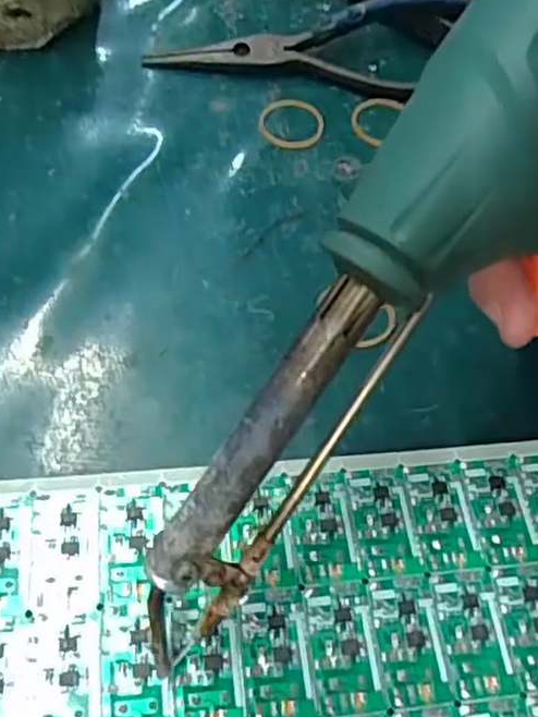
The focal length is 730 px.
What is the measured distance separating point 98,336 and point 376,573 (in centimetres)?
12.6

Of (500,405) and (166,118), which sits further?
(166,118)

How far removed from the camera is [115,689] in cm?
19.5

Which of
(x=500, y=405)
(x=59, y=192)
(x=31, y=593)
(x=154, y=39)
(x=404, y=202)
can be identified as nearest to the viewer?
(x=404, y=202)

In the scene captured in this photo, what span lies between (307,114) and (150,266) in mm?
109

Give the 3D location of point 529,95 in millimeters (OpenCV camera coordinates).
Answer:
(53, -54, 149)

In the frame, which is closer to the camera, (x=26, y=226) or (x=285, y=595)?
(x=285, y=595)

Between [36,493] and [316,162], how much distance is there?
18.5cm

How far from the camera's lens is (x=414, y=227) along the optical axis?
155 mm

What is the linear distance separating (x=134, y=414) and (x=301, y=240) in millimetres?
101

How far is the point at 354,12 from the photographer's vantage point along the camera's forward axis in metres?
0.342

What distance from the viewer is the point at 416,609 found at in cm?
21.4

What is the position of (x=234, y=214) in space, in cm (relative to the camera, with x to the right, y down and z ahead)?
(-1.4, -5.9, 29.9)

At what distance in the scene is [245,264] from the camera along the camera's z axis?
11.31 inches

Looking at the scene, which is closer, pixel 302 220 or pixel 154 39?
pixel 302 220

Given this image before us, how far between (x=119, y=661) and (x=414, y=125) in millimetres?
157

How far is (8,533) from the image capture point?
8.34 inches

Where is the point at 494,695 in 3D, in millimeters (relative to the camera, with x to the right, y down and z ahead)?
(63, 93, 204)

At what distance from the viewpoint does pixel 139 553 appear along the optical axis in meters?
0.213

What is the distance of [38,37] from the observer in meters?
0.336

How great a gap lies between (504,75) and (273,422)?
88 millimetres

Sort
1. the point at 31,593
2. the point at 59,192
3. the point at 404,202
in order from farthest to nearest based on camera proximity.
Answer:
the point at 59,192 > the point at 31,593 > the point at 404,202

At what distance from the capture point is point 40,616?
0.201 meters
